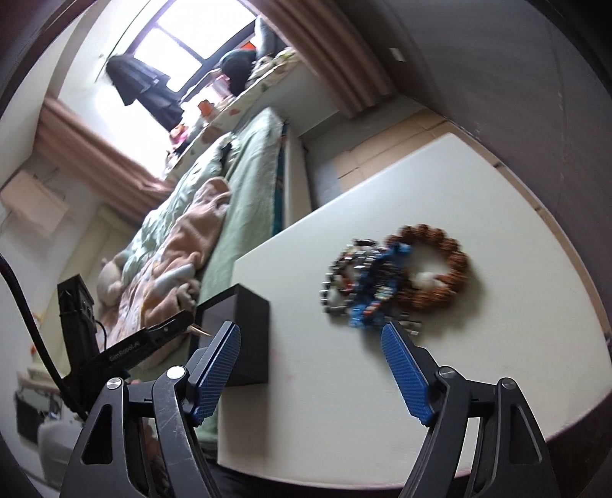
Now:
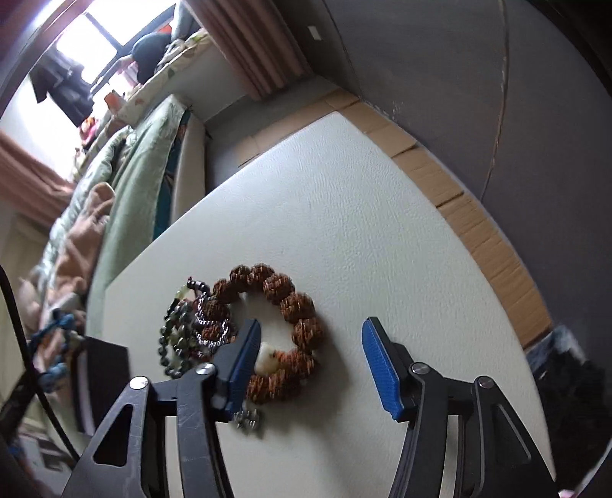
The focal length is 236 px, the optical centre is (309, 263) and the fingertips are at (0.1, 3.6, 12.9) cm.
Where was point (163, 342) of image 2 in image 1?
[328, 286]
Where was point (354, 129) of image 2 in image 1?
[466, 146]
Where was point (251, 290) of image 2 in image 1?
[415, 239]
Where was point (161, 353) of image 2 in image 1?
[324, 295]
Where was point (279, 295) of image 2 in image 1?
[439, 238]
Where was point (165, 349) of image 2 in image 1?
[327, 292]
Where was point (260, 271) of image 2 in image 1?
[423, 227]
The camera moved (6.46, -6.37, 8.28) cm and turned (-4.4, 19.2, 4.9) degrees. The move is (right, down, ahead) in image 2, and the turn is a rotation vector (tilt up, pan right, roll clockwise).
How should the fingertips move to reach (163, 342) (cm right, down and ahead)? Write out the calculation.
In image 1: (328, 286)
Lens distortion: too large to triangulate
Depth by eye ≈ 17.3 cm
Right of the camera ≈ -13.0 cm
Down from the camera ≈ 7.0 cm
From the fingertips = (right, down, depth) − fingertips = (-13.0, 7.0, 17.3) − (0.1, 3.6, 12.9) = (-13.1, 3.4, 4.4) cm
If I closed now, would that point be between the fingertips? no
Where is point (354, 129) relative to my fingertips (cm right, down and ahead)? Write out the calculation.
In image 1: (466, 146)
Lens distortion: too large to triangulate
Depth by eye ≈ 18.7 cm
Right of the camera ≈ 4.1 cm
Down from the camera ≈ -12.2 cm
From the fingertips = (right, down, depth) − fingertips = (4.1, -12.2, 18.7) − (0.1, 3.6, 12.9) = (4.0, -15.8, 5.8) cm
If I closed now, would that point be between the fingertips? no
